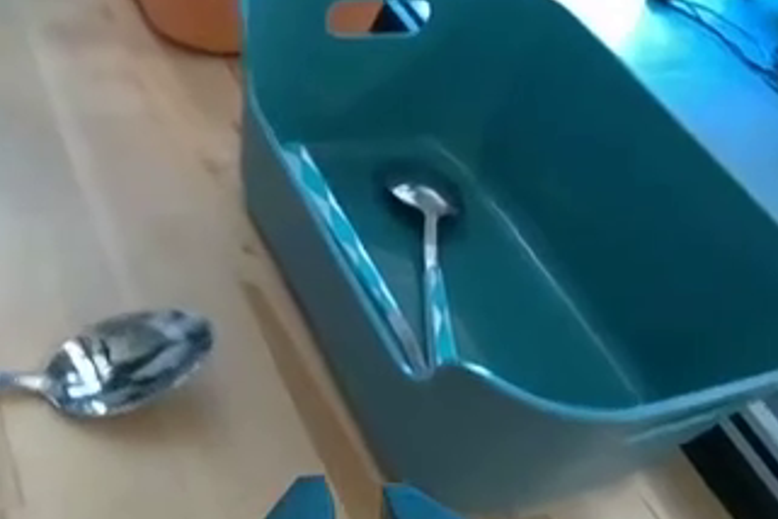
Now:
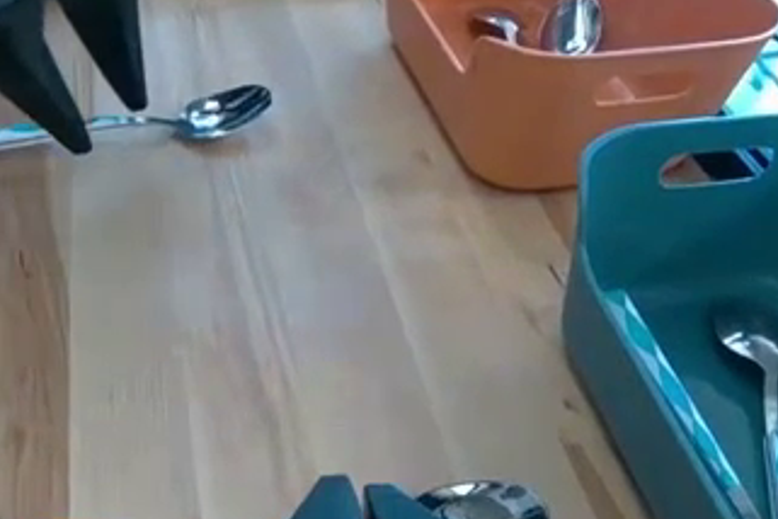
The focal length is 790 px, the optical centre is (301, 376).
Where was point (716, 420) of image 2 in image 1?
[379, 255]
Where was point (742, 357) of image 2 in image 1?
[406, 204]
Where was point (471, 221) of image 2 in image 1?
[155, 78]
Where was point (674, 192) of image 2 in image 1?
[340, 41]
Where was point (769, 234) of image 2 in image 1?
[430, 93]
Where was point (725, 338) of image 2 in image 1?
[393, 188]
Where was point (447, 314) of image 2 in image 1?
[126, 164]
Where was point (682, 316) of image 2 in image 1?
[355, 168]
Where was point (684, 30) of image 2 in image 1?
out of view
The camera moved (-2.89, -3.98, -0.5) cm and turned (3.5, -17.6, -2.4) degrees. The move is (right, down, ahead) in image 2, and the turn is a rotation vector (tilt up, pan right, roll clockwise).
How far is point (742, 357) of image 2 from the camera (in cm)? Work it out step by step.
In image 1: (406, 204)
Lens distortion: small
Corrected for the turn = (406, 204) rotated by (-3.5, 17.6, 2.4) degrees = (676, 251)
Shift in y = 251 - 357 = -106 px
Pixels from centre = 251 - 376 = -125 px
Depth = (focal length * move down - pixels from centre * move ahead) / shift = (790 * (-3.98) - (-125) * (-0.5)) / (-106) = (-3144.2 - 62.5) / (-106) = -3206.7 / (-106) = 30.3 cm
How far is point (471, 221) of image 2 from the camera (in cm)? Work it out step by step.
In image 1: (155, 78)
Lens distortion: small
Corrected for the turn = (155, 78) rotated by (-3.5, 17.6, 2.4) degrees = (412, 133)
Shift in y = 133 - 221 = -88 px
Pixels from centre = 133 - 376 = -243 px
Depth = (focal length * move down - pixels from centre * move ahead) / shift = (790 * (-3.98) - (-243) * (-0.5)) / (-88) = (-3144.2 - 121.5) / (-88) = -3265.7 / (-88) = 37.1 cm
